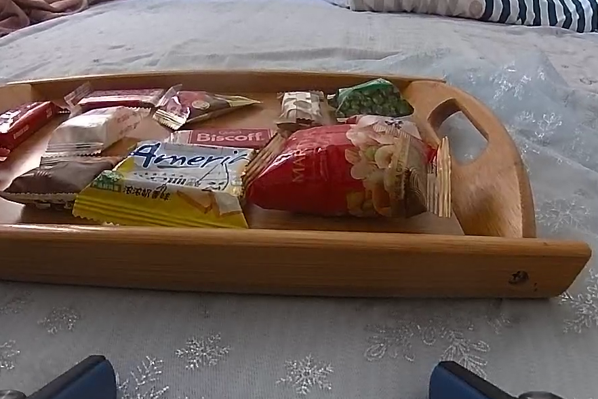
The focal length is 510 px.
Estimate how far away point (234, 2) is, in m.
1.097
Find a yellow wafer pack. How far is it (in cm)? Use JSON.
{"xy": [169, 183], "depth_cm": 20.8}
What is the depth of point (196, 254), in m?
0.179
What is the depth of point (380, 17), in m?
0.928
